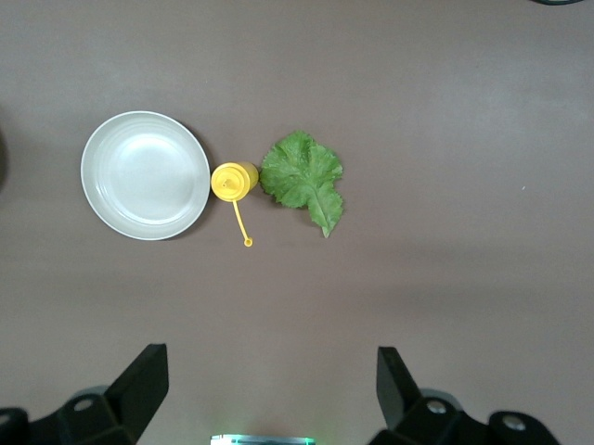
- distance from camera to pixel (102, 225)?
A: 37.8 centimeters
B: 59.1 centimeters
C: 24.2 centimeters
- B
- Estimate how far from the lens pixel (416, 329) is.
A: 605.0 centimeters
B: 134.6 centimeters
C: 285.4 centimeters
D: 63.5 centimeters
- D
- At what distance from the camera does pixel (42, 200) appear?
A: 33.3 centimeters
B: 58.1 centimeters
- B
- How far is pixel (576, 262) from where the picture was taken?
A: 134.6 centimeters
B: 61.3 centimeters
- B
- Compute the depth of pixel (420, 191) in camera coordinates.
A: 16.8 centimeters
B: 58.5 centimeters
C: 31.3 centimeters
- B
- Find the distance between pixel (356, 275) and the camera.
A: 191.8 centimeters
B: 339.1 centimeters
C: 61.3 centimeters
D: 108.5 centimeters
- C
- Depth estimate for pixel (62, 82), please.
A: 87.1 centimeters
B: 54.5 centimeters
- B
